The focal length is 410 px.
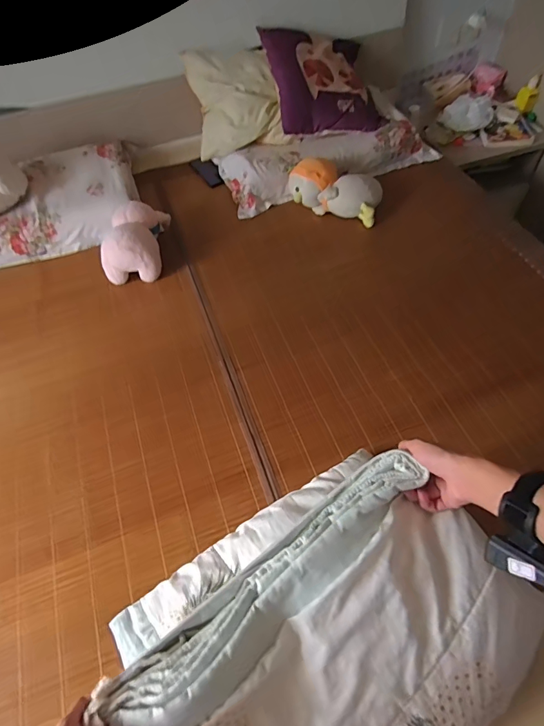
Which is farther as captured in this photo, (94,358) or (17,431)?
(94,358)

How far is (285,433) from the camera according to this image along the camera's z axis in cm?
81.4

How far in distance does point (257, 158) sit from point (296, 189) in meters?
0.179

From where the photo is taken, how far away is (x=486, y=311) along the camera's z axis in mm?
967

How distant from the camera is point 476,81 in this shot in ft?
5.505

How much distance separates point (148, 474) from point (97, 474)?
0.096 meters

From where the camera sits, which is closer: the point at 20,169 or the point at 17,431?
the point at 17,431

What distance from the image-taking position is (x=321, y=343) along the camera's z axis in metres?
0.940

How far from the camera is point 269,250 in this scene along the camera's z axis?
114.3cm

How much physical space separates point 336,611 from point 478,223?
3.366 feet

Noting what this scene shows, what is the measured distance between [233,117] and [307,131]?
0.229 metres

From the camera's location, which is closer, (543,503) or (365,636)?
(543,503)

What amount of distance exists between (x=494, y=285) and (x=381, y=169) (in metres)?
0.614

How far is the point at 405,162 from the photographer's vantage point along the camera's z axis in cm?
133.4

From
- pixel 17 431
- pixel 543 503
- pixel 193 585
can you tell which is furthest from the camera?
pixel 17 431

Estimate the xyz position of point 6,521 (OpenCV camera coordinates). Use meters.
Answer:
(-0.469, 0.280, 0.728)

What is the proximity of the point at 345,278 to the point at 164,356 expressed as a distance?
0.518m

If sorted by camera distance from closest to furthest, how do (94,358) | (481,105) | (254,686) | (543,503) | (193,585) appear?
(543,503), (254,686), (193,585), (94,358), (481,105)

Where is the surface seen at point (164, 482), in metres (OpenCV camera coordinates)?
(-0.201, 0.223, 0.770)

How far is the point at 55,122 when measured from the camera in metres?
1.408

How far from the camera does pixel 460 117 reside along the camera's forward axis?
1.514m

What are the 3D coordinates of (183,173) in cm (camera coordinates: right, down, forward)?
(-28.5, -60.9, 132.6)

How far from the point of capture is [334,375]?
0.886 meters
